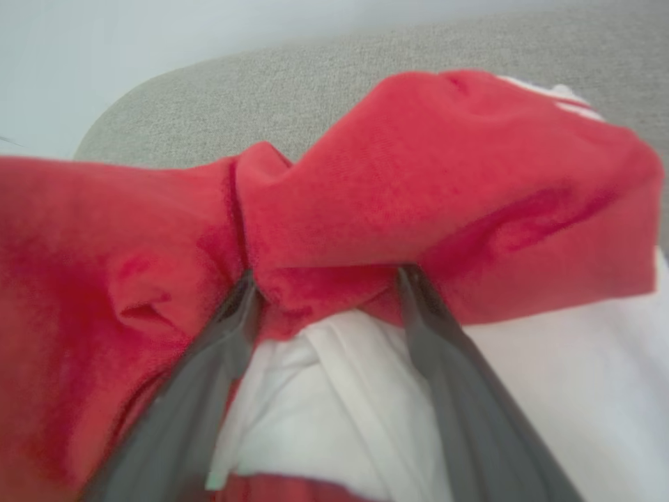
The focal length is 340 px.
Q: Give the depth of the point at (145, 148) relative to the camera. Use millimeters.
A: about 218 mm
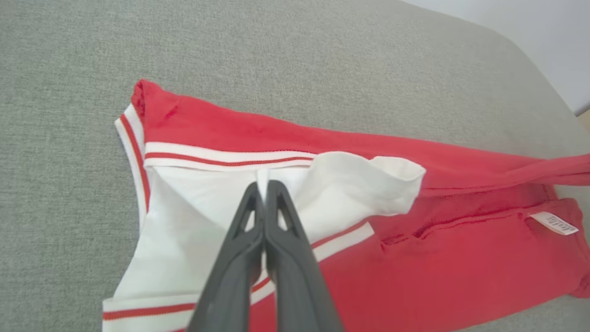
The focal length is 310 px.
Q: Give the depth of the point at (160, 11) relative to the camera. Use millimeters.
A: about 256 mm
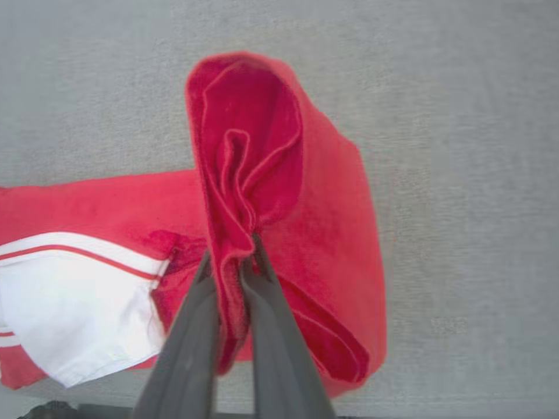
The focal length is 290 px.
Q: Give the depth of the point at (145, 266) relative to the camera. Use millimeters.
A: about 173 mm
